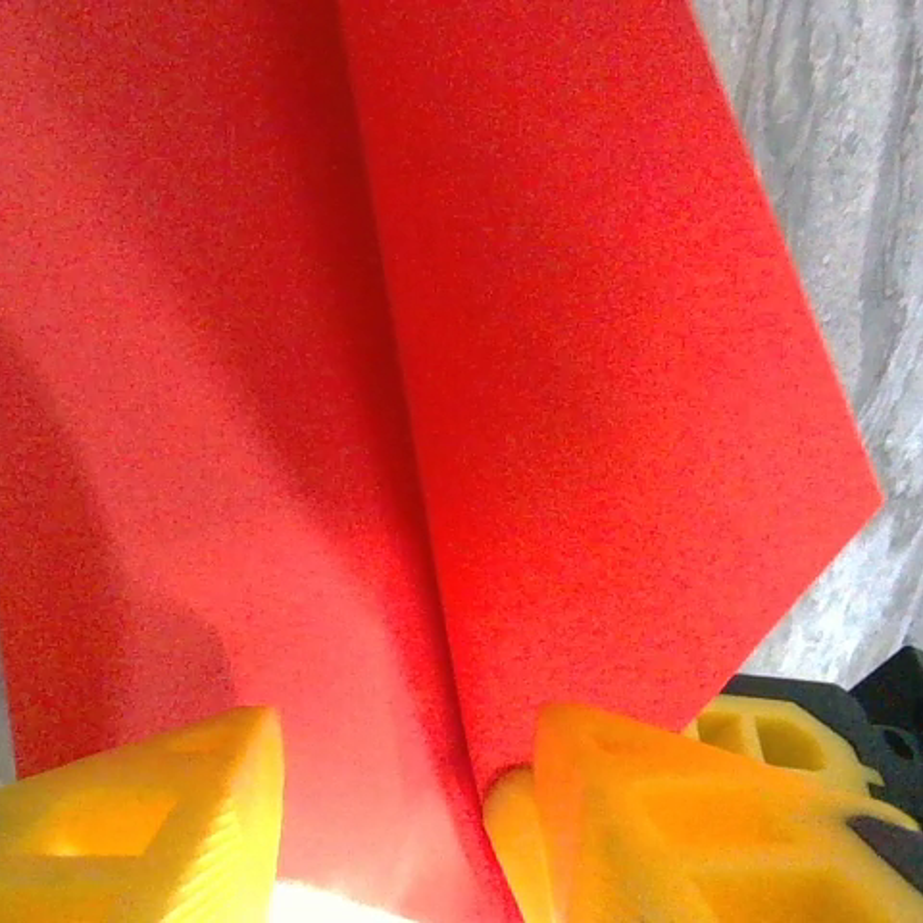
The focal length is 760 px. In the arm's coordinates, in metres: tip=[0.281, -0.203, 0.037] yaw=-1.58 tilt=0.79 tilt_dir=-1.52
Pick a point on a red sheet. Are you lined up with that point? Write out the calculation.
Red sheet: at (202, 504)
Spot straight below the gripper: (311, 678)
Gap right in the picture ≈ -0.012 m
Gap up in the picture ≈ 0.031 m
Picture right, in the arm's axes = (cos(yaw), sin(yaw)) = (cos(-1.58), sin(-1.58)) = (-0.009, -1.000)
Picture up, in the arm's axes = (-sin(yaw), cos(yaw)) = (1.000, -0.009)
Move = gap right × picture right + gap up × picture up = -0.012 × (-0.009, -1.000) + 0.031 × (1.000, -0.009) = (0.031, 0.012) m
New position = tip + move = (0.281, -0.203) + (0.031, 0.012) = (0.312, -0.191) m
Distance to move = √(0.031² + 0.012²) = 0.033 m
Lined up (within 0.02 m)? 0.033 ≥ 0.02, so no
